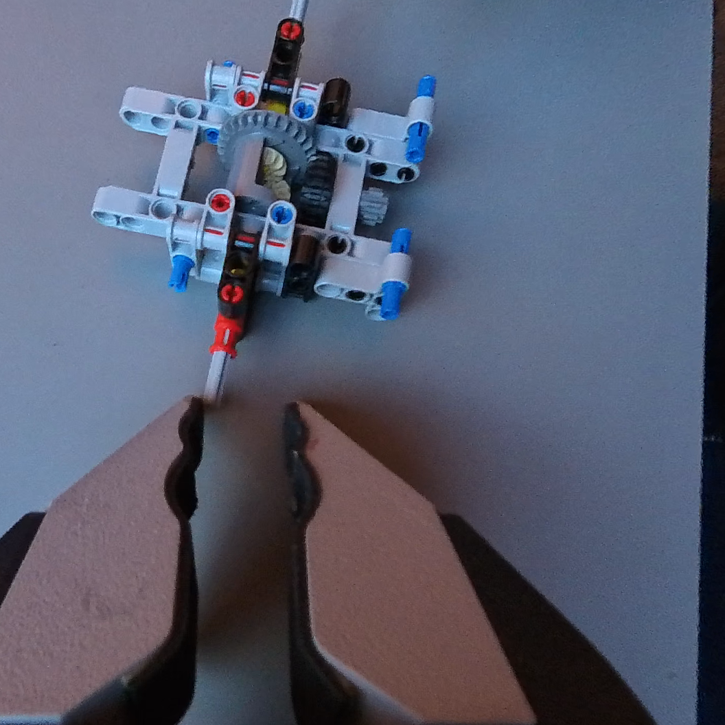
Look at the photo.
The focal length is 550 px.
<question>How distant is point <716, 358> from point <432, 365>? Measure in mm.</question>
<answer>Around 142 mm</answer>
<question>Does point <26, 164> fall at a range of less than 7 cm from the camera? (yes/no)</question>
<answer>No</answer>
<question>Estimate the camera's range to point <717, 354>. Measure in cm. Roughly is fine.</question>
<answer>Around 26 cm</answer>
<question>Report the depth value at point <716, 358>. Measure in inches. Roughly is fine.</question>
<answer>Around 10 in</answer>
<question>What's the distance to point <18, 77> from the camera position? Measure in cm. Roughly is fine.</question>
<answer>Around 18 cm</answer>
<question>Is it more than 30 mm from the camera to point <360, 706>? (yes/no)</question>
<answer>Yes</answer>
